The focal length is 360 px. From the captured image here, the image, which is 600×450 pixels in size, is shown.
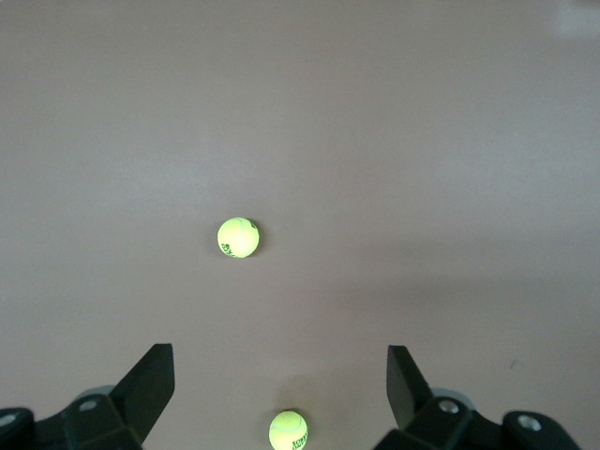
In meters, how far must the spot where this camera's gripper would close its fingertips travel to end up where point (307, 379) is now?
0.544

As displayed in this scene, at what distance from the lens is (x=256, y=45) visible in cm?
62.3

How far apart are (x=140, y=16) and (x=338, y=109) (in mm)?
378

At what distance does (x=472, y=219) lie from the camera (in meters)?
0.641

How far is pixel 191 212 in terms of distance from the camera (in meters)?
0.644

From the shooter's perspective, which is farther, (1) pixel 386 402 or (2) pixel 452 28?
(1) pixel 386 402

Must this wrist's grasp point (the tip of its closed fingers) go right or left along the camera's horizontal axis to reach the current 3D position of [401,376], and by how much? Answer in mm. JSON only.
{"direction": "right", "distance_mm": 45}

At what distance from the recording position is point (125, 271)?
2.140 ft

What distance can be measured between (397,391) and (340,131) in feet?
1.790

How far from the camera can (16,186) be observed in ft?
2.107

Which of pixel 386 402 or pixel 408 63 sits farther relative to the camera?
pixel 386 402

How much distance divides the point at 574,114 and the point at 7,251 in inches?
40.77

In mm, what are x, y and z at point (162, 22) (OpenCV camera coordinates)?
(-242, -357, 622)

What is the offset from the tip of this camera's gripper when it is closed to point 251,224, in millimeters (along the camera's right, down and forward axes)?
(-76, -70, 453)

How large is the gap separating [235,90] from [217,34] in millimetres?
101

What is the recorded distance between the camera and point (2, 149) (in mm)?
638

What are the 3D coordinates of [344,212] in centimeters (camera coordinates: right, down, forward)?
(7.3, -2.9, 64.2)

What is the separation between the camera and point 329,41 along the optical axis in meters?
0.622

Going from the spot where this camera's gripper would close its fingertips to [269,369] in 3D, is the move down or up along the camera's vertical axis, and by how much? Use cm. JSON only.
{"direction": "down", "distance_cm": 19.6}

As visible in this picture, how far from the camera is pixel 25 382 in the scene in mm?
668

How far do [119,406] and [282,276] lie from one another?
536 millimetres

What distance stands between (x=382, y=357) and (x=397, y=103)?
1.488 ft

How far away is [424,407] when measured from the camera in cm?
11.5

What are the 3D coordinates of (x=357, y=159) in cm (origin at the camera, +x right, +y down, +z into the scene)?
(9.6, -12.1, 63.5)
